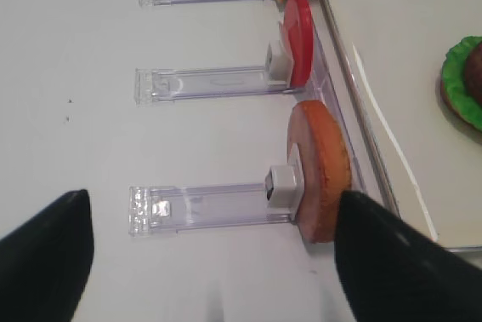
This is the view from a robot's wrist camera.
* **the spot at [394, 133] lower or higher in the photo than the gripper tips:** Higher.
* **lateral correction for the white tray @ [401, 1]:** Right: 8.5 inches.
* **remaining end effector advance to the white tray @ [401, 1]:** 14.8 inches.
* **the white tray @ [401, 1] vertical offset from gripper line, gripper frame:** Up: 0.4 inches.
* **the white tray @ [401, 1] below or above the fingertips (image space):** Above.
